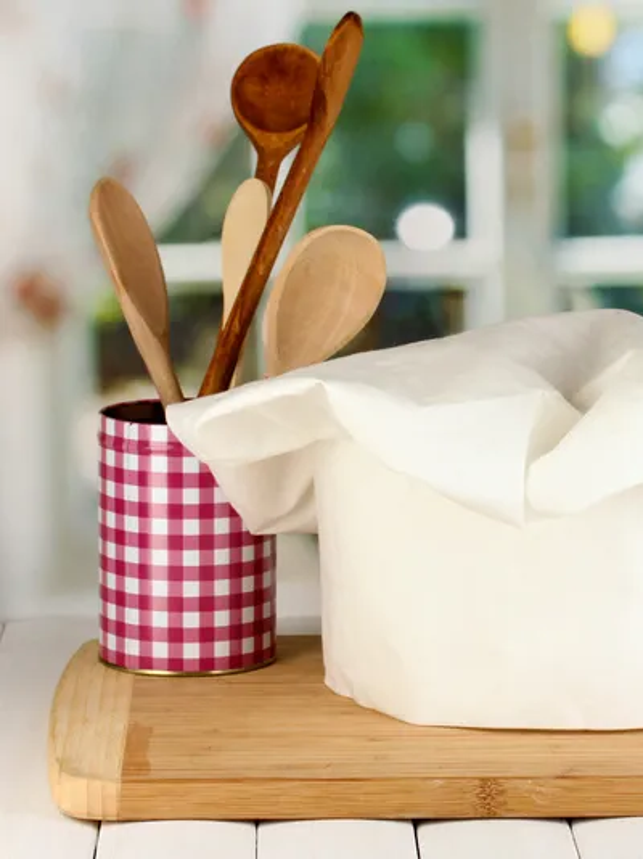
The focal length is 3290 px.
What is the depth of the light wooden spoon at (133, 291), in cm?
145.9
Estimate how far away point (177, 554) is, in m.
1.458
